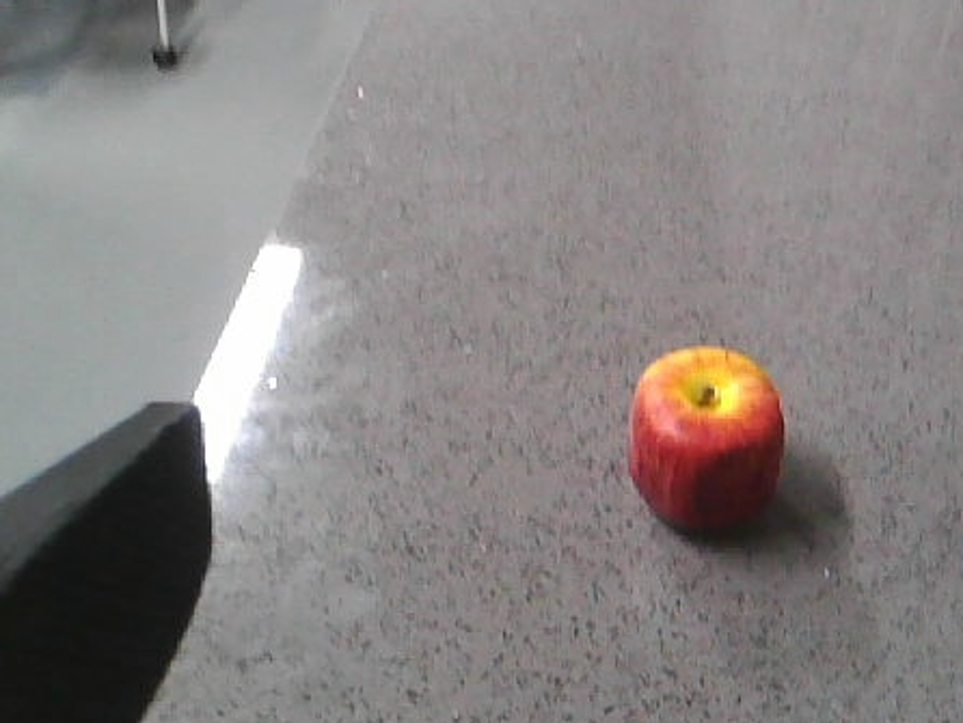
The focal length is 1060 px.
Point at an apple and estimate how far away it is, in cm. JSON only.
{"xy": [707, 408], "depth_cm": 44.2}
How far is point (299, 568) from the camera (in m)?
0.444
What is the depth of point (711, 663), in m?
0.411
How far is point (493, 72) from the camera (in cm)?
83.6
